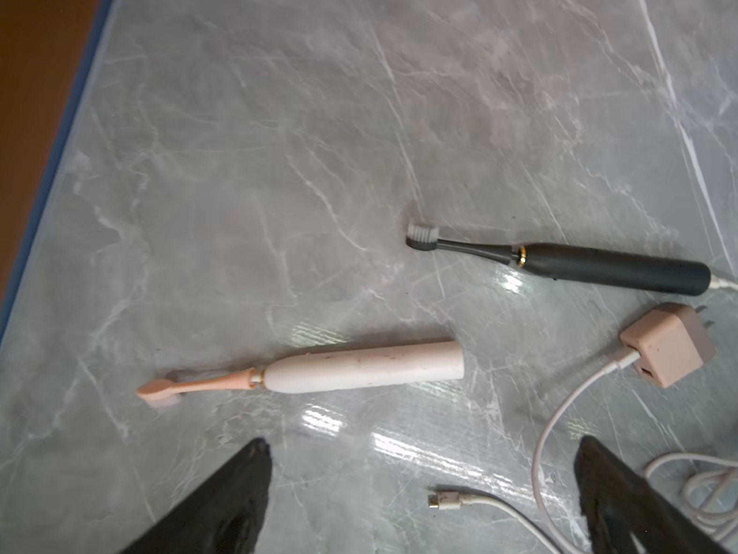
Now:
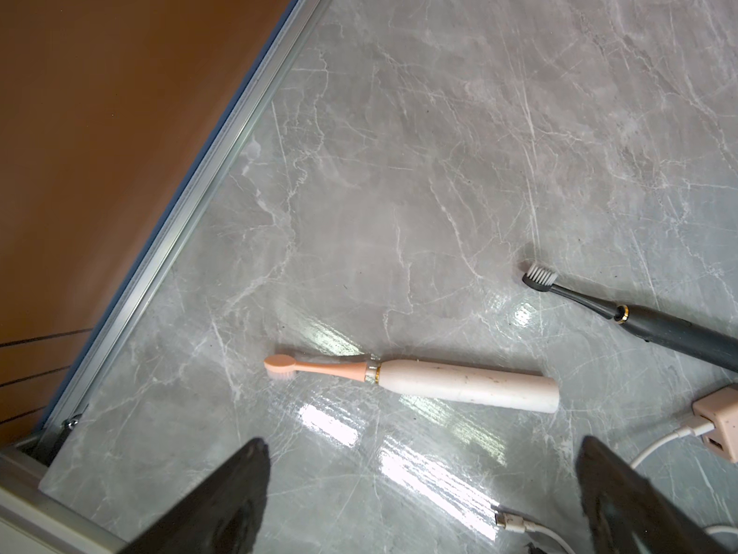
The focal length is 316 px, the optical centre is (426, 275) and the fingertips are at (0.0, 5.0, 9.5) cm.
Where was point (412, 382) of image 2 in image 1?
[304, 378]
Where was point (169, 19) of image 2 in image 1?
out of view
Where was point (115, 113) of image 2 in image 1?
out of view
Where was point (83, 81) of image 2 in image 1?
out of view
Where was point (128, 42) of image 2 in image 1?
out of view
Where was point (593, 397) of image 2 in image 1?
[511, 351]
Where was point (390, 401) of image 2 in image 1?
[293, 403]
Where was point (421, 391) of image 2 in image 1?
[315, 385]
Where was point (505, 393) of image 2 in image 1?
[404, 368]
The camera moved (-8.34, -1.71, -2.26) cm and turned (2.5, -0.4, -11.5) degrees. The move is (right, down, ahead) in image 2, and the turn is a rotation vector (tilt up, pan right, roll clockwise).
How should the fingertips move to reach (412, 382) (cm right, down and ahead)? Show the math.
In image 1: (304, 378)
Lens distortion: small
Corrected for the turn = (304, 378) rotated by (-2.5, 0.4, 11.5) degrees = (285, 366)
Shift in x = 285 - 412 = -127 px
Pixels from centre = 285 - 426 = -141 px
Depth = (focal length · move right - pixels from centre · move ahead) / shift = (316 · (-8.34) - (-141) · (-2.26)) / (-127) = (-2635.44 - 318.66) / (-127) = -2954.1 / (-127) = 23.3 cm
Right of the camera ≈ -1.0 cm
Down from the camera ≈ 7.4 cm
From the fingertips = (right, down, depth) - fingertips = (-1.0, 7.4, 23.3) - (0.0, 5.0, 9.5) = (-1.0, 2.4, 13.8) cm
If I closed now, would that point be between the fingertips? no
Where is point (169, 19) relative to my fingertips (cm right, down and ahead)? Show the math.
In image 1: out of view, so can't triangulate
Estimated depth ≈ 19.2 cm
Right of the camera ≈ -15.6 cm
Down from the camera ≈ -14.6 cm
From the fingertips = (right, down, depth) - fingertips = (-15.6, -14.6, 19.2) - (0.0, 5.0, 9.5) = (-15.6, -19.6, 9.7) cm
If I closed now, would that point be between the fingertips? no
